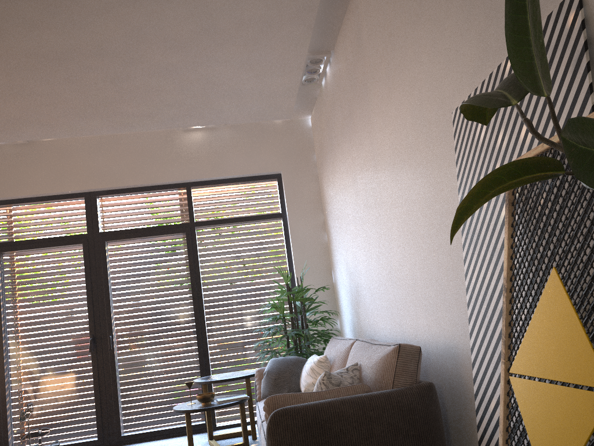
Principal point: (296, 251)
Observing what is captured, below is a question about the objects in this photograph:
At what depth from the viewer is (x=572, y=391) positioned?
146 centimetres

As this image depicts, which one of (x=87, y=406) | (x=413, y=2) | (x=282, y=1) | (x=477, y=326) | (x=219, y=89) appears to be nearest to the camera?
(x=477, y=326)

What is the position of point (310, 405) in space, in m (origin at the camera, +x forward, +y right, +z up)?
(2.63, 0.07, -0.79)

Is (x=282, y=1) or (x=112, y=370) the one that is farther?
(x=112, y=370)

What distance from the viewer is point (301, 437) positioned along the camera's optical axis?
256 cm

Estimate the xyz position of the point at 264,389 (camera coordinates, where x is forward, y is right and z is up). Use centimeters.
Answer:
(434, -27, -116)

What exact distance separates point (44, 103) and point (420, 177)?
3712 mm

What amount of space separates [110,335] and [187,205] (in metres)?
1.75

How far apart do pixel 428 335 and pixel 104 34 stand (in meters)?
3.21

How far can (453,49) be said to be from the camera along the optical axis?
96.4 inches

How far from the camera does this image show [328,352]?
4.41 m

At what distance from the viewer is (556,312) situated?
5.17 ft

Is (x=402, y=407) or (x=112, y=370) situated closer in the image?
(x=402, y=407)

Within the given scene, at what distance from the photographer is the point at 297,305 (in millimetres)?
5528

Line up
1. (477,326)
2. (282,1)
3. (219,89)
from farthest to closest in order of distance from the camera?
(219,89)
(282,1)
(477,326)

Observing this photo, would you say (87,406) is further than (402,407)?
Yes

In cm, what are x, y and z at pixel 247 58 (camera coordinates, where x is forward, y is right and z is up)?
(450, -43, 169)

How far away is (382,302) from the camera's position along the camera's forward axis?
13.6 feet

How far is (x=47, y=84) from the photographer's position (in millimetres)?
4497

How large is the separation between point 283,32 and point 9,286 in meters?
4.21

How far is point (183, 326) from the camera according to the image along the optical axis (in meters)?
6.02

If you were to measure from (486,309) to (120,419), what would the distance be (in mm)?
4810

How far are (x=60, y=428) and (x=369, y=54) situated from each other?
5.05m
